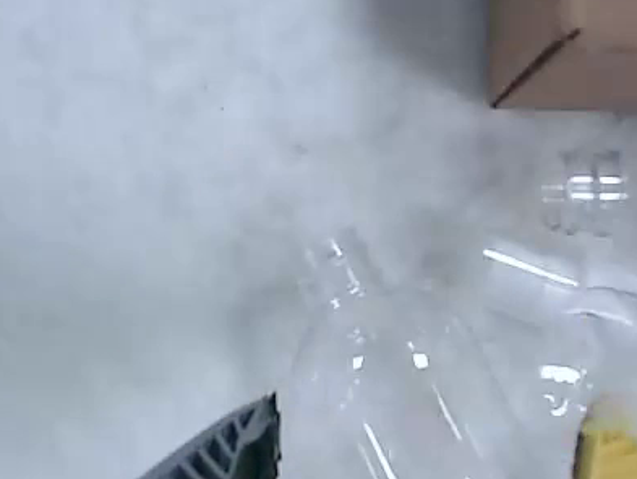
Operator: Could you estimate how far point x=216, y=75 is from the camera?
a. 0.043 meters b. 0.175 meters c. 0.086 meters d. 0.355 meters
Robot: b
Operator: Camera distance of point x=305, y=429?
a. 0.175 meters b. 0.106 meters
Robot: a
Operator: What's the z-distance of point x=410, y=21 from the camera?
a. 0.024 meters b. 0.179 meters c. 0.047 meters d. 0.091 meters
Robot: b
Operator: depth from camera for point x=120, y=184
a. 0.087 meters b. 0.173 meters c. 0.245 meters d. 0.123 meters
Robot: b
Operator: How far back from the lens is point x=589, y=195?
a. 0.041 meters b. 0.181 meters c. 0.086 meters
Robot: b
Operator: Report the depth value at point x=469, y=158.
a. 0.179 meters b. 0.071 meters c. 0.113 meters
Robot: a
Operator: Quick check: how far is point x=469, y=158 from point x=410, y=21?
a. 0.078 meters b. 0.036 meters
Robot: b
